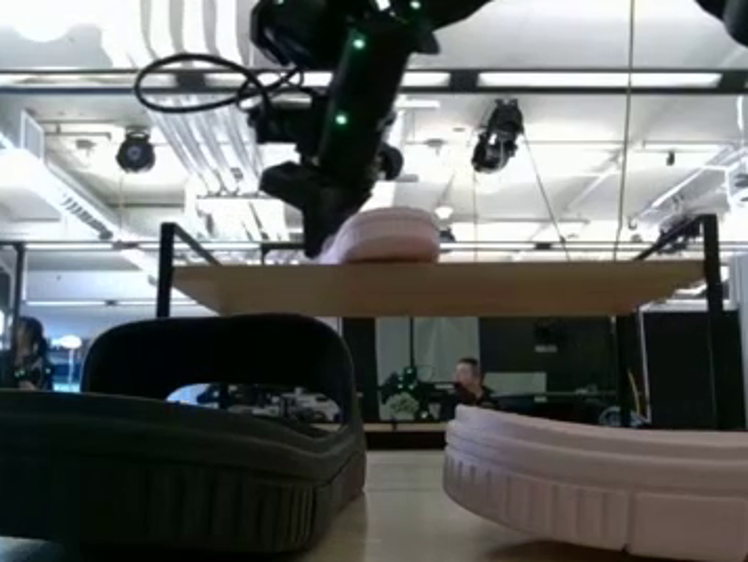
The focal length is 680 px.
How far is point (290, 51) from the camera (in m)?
0.567
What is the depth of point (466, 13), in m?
0.547
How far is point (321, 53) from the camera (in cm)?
56.0
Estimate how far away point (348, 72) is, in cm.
53.6
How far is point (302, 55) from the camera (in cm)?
56.0
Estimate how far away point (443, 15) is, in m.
0.546
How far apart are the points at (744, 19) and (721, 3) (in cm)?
4.8
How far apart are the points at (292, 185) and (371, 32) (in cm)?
13.0
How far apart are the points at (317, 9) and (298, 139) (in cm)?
10.1
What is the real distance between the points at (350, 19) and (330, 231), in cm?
17.2
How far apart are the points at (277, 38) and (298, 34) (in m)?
0.025
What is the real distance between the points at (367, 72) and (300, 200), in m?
0.113
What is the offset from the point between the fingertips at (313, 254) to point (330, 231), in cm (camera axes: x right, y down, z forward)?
1.7, -1.6, -3.5
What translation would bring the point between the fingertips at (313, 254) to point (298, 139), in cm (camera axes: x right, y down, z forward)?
-0.9, -9.0, -6.4
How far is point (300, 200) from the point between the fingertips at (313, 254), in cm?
12.6
